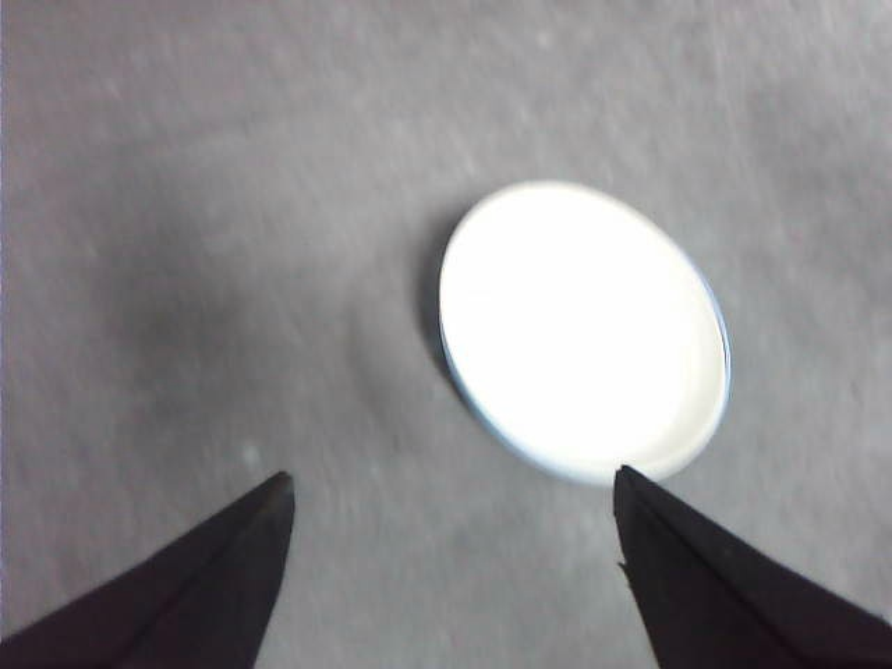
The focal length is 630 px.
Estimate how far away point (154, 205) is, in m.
0.390
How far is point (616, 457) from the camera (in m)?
0.399
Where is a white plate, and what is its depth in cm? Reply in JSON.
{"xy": [583, 331], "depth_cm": 43.2}
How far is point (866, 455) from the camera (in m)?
0.457
